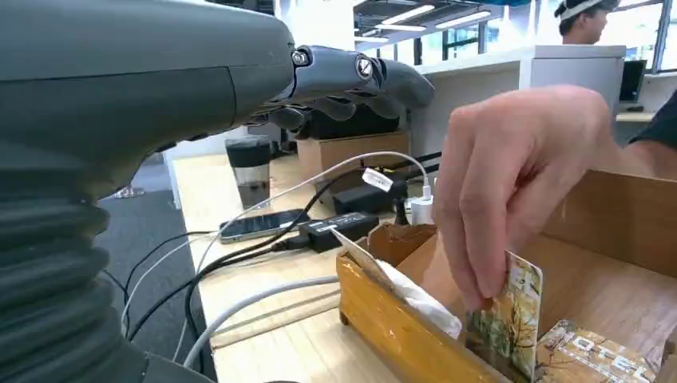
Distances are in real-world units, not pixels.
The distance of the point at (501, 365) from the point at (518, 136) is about 11.8 centimeters.
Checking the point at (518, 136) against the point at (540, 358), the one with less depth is the point at (518, 136).
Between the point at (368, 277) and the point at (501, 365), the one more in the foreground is the point at (501, 365).
